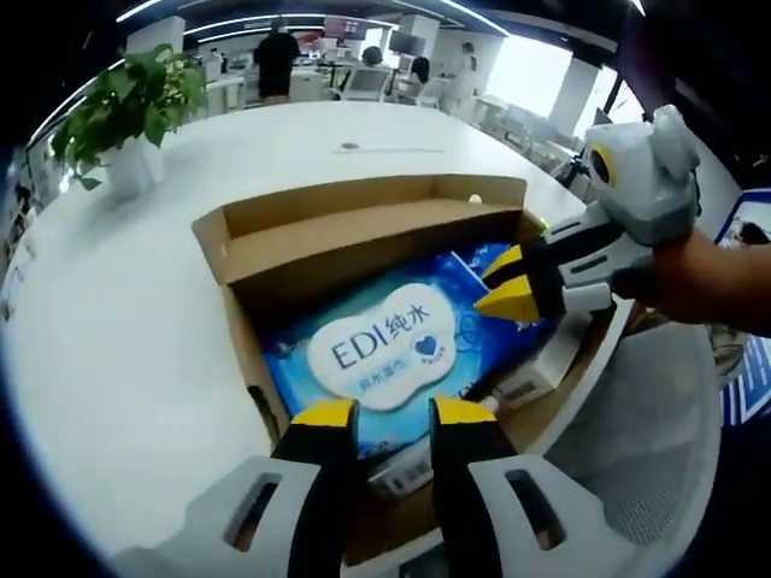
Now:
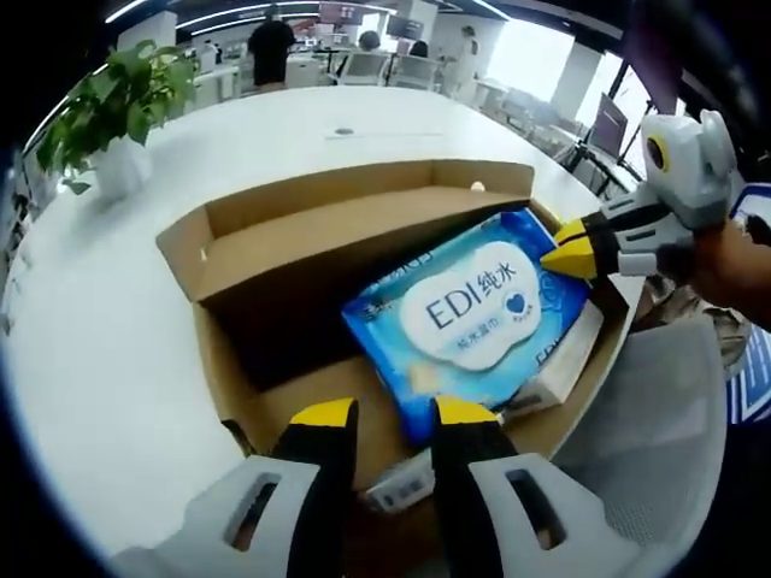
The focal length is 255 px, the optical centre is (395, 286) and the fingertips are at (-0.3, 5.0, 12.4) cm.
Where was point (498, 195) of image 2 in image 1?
[494, 206]
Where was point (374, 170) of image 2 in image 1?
[379, 182]
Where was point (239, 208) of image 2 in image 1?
[255, 212]
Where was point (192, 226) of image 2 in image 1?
[216, 222]
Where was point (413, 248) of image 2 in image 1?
[419, 250]
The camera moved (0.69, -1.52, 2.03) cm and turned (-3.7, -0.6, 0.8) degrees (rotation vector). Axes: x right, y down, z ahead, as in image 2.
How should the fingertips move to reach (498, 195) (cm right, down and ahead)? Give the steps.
Same point in image 1: (494, 206)
Lens distortion: small
Corrected for the turn = (494, 206) rotated by (3.7, 0.6, -0.8) degrees = (498, 186)
Disparity in y = 186 - 195 = -9 px, too small to triangulate
Depth ≈ 23.8 cm
Right of the camera ≈ 10.7 cm
Down from the camera ≈ -9.5 cm
From the fingertips = (right, down, depth) - fingertips = (10.7, -9.5, 23.8) - (-0.3, 5.0, 12.4) = (11.0, -14.5, 11.4) cm
Between the fingers? no
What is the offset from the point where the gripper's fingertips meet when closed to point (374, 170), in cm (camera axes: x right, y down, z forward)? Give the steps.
Same point in image 1: (379, 182)
Lens distortion: small
Corrected for the turn = (379, 182) rotated by (3.7, 0.6, -0.8) degrees = (380, 163)
Disparity in y = 163 - 170 = -7 px, too small to triangulate
Depth ≈ 28.3 cm
Right of the camera ≈ -2.5 cm
Down from the camera ≈ -14.0 cm
From the fingertips = (right, down, depth) - fingertips = (-2.5, -14.0, 28.3) - (-0.3, 5.0, 12.4) = (-2.2, -19.0, 15.9) cm
Between the fingers? no
